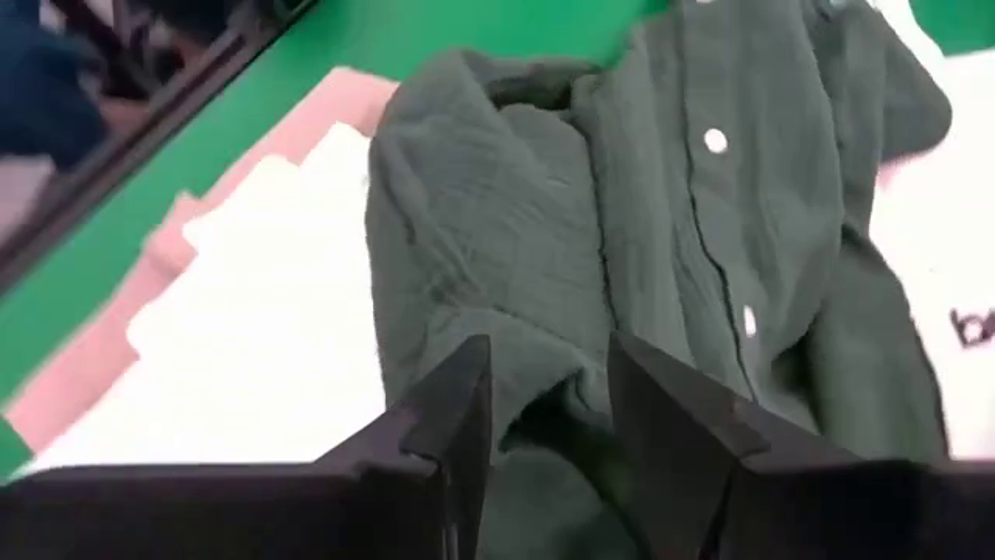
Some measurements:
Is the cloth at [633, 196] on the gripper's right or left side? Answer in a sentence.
Relative to the end effector, the cloth at [633, 196] falls on the right.
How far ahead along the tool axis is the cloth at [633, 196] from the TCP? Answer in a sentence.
The forward offset of the cloth at [633, 196] from the gripper's fingertips along the approach axis is 4.4 in.
